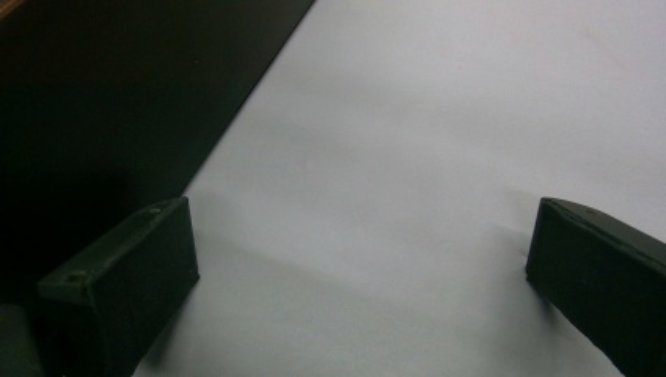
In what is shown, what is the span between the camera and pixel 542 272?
79 mm
